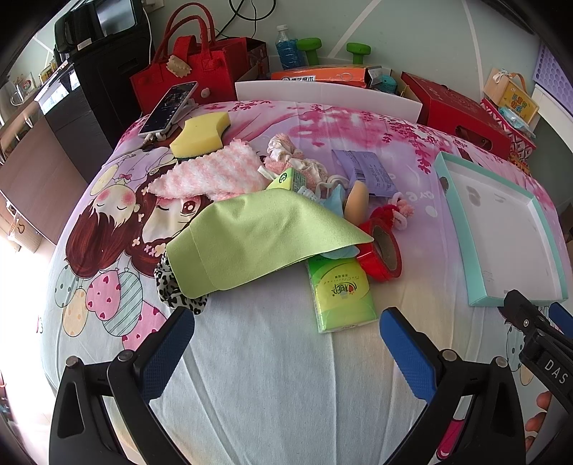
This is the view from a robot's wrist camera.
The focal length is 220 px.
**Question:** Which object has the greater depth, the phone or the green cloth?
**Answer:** the phone

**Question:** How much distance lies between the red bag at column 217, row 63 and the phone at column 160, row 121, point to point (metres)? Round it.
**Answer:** ~0.18 m

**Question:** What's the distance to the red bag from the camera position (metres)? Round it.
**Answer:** ~0.33 m

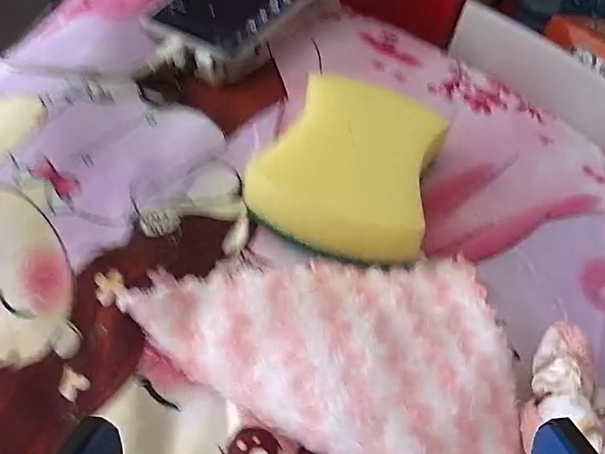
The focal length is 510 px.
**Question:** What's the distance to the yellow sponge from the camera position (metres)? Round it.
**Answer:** ~0.20 m

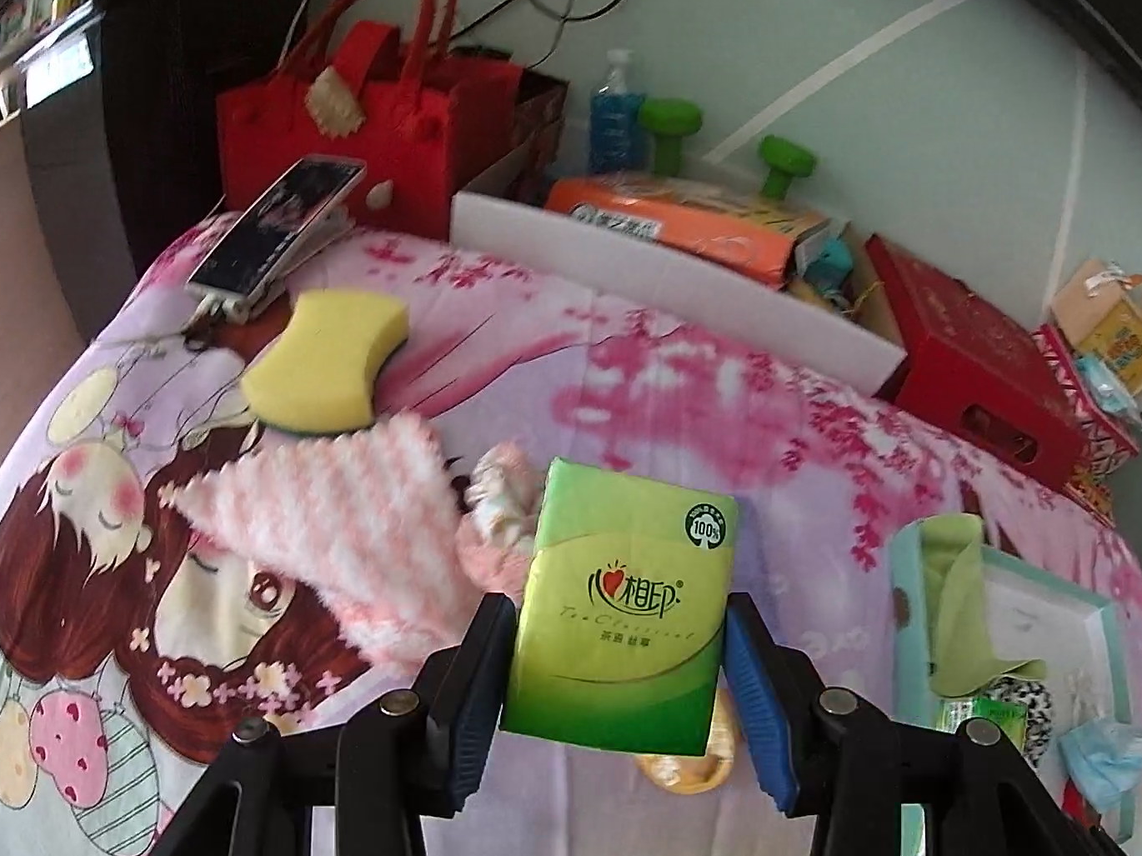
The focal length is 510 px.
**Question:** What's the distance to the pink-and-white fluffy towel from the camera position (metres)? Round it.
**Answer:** ~0.20 m

